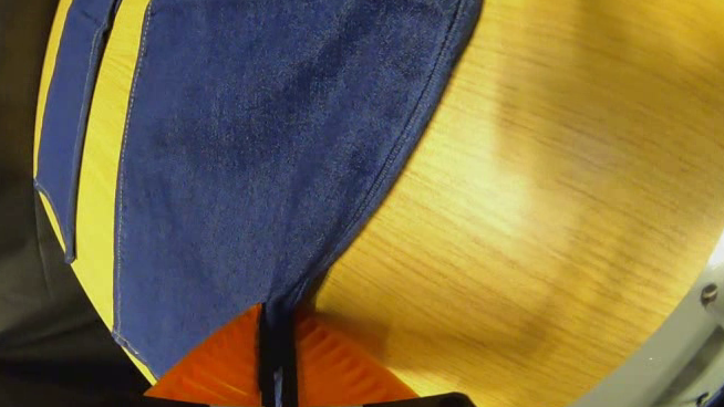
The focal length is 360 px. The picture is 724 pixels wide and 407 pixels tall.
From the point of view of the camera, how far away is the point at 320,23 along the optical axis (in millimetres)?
112

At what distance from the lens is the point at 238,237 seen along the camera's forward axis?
0.15 metres

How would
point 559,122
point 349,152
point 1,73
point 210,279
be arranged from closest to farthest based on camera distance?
point 559,122
point 349,152
point 210,279
point 1,73

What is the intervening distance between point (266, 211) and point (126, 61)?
19.1 centimetres

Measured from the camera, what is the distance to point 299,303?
0.14 meters

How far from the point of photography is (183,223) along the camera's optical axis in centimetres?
17.0

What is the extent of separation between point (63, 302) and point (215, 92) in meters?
0.89

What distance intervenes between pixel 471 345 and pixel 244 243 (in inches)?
4.07

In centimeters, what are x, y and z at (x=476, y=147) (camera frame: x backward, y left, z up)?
(-9.8, -3.4, 1.7)

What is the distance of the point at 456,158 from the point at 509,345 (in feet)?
0.23

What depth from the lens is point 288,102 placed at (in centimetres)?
12.5

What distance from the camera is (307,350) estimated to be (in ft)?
0.35

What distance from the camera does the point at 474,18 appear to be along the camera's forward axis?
0.289 ft

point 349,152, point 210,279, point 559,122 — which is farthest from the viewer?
point 210,279

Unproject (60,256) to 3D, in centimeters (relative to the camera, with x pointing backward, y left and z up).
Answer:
(-60.4, 69.3, -16.8)

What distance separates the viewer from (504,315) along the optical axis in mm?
100

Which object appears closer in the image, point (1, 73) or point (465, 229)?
point (465, 229)

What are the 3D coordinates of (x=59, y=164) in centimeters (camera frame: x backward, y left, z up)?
(-31.1, 36.2, 4.5)

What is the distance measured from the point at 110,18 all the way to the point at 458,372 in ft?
1.22

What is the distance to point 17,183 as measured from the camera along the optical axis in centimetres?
47.7

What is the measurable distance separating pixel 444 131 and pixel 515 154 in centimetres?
2.3

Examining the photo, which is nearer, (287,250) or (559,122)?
(559,122)
